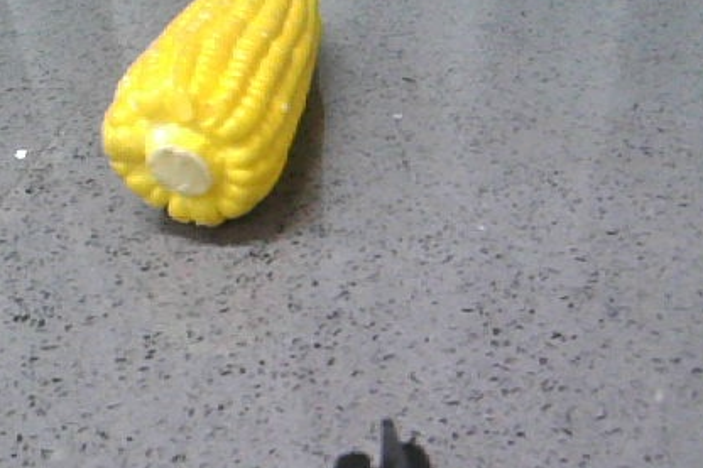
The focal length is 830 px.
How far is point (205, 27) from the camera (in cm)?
24.7
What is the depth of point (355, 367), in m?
0.199
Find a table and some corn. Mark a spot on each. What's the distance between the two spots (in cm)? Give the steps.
Table: pixel (646, 237), depth ≈ 24.6 cm
Corn: pixel (218, 87), depth ≈ 22.5 cm
Difference in the image plane ≈ 12.8 cm
Depth difference = 24.6 − 22.5 = 2.1 cm
Straight-line distance = √(difference in the image plane² + depth difference²) = √(12.8² + 2.1²) = 13.0 cm
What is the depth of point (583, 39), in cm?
37.6
